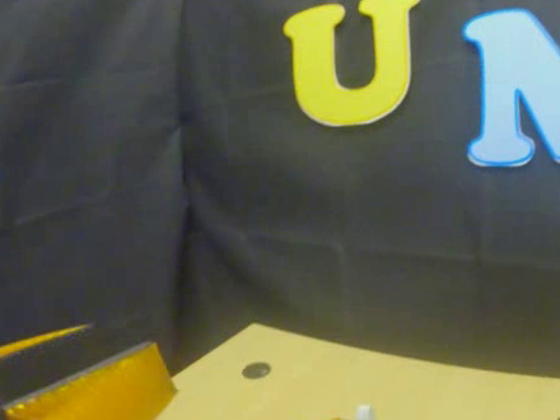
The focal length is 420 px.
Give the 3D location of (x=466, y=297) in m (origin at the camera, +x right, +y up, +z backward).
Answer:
(0.308, -0.163, -0.632)

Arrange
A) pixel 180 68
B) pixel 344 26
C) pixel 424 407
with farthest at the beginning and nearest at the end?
pixel 180 68 → pixel 344 26 → pixel 424 407

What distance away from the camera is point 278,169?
36.84 inches

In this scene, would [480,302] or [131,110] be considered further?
[131,110]

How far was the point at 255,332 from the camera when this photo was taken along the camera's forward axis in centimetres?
89.5

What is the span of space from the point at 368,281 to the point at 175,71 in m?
0.937

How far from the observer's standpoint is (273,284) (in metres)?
0.999

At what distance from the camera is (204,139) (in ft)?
3.731

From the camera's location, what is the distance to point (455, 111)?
61.6 cm

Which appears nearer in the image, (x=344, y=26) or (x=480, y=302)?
(x=480, y=302)

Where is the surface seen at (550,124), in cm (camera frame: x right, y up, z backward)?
(36.7, 15.6, -49.7)

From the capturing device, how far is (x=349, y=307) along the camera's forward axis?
0.833 m

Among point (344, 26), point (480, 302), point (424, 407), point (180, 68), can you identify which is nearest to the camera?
point (424, 407)

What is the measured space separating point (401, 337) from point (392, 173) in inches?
14.00

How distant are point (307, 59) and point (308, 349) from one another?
66.7 centimetres

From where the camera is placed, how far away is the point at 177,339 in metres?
1.235

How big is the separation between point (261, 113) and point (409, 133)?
0.395 m

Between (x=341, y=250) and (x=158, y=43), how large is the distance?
98.3 centimetres

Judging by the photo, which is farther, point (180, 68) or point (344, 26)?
point (180, 68)

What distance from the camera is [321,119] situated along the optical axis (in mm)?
832

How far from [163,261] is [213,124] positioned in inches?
18.38

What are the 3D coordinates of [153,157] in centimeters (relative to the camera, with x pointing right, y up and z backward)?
(-39.7, 18.8, -123.6)

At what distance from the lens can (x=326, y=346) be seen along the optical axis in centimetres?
77.9
